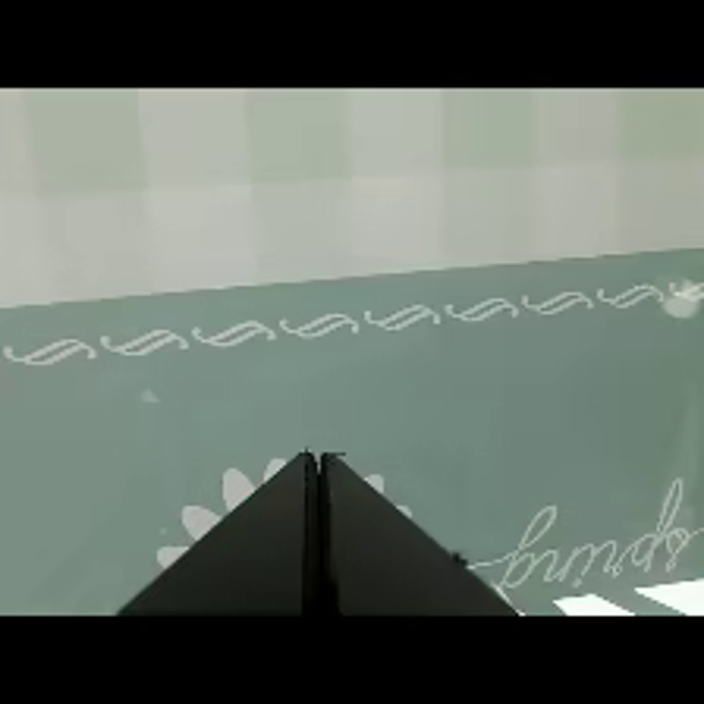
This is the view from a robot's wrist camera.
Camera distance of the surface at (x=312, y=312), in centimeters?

around 30.2 centimeters

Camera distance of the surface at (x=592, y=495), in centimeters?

around 34.2 centimeters

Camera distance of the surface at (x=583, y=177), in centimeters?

around 31.7 centimeters

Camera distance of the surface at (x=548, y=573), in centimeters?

around 34.4 centimeters

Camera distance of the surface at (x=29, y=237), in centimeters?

around 27.6 centimeters

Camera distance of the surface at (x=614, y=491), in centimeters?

around 34.4 centimeters

